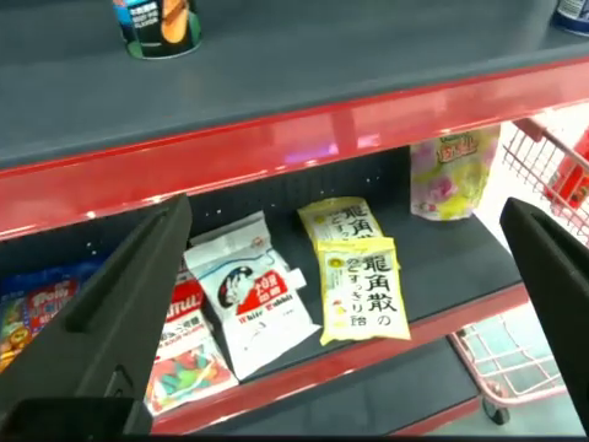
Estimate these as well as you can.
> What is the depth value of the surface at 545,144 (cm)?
61.5 centimeters.
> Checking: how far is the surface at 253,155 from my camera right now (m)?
0.277 meters.
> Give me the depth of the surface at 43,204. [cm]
25.6 centimeters.
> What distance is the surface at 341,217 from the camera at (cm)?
73.8 centimeters.
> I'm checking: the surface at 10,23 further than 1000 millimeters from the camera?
No.
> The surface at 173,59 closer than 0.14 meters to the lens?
No.
